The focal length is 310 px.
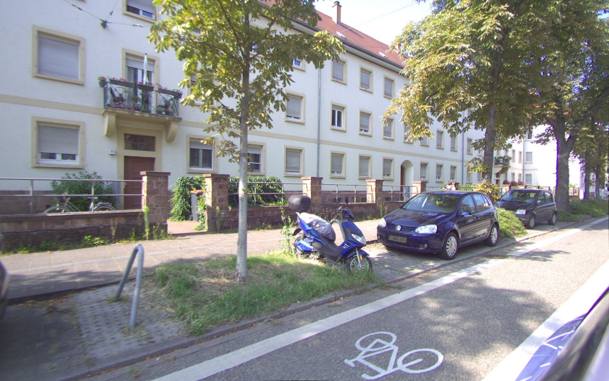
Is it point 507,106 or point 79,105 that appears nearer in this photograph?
point 79,105

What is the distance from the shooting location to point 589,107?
1728 centimetres

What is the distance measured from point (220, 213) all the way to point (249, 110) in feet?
14.3

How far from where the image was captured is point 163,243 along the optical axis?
715 centimetres

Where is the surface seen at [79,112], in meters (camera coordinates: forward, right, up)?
(11.68, -8.18, 2.65)

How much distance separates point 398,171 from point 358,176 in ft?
15.9

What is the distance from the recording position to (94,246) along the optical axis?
22.0ft

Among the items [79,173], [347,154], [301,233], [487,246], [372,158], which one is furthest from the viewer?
[372,158]

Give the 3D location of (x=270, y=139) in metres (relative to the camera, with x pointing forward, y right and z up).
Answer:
(17.01, -1.64, 2.46)

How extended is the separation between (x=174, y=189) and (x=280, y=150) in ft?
24.3

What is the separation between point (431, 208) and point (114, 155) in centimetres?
1163

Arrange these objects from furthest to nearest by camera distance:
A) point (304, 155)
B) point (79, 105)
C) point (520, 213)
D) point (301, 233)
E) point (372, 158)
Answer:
point (372, 158) > point (304, 155) > point (520, 213) > point (79, 105) > point (301, 233)

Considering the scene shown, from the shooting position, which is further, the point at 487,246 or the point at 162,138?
the point at 162,138

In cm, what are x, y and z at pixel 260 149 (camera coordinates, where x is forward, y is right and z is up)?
(1679, -212, 190)

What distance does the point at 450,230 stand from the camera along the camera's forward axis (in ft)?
22.7

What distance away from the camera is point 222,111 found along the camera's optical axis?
4.73 meters

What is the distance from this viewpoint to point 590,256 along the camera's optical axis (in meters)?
7.15

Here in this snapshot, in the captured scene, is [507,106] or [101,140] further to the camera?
[507,106]

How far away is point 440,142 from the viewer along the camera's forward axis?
95.4ft

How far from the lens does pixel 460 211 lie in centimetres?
733

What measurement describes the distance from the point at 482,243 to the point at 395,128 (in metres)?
16.8

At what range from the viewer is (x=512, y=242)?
9.20 metres

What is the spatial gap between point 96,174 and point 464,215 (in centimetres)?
1258
